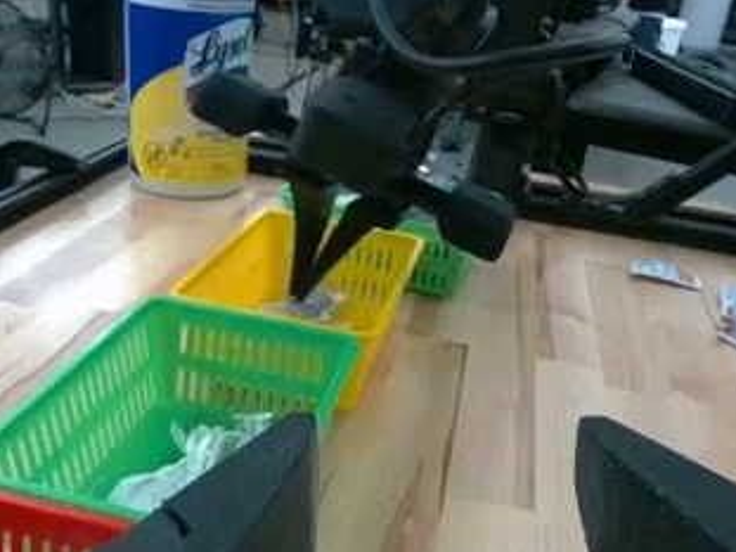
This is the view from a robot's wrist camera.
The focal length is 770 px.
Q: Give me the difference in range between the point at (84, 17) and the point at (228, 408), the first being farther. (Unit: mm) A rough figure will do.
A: Roughly 3023 millimetres.
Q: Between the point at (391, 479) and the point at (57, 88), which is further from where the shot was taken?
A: The point at (57, 88).
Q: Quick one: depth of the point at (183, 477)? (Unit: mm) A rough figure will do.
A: Roughly 338 millimetres.
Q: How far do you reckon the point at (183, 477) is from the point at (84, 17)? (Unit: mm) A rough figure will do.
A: Roughly 3526 millimetres.
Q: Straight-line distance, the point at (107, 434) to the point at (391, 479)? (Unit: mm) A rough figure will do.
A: Roughly 142 millimetres.
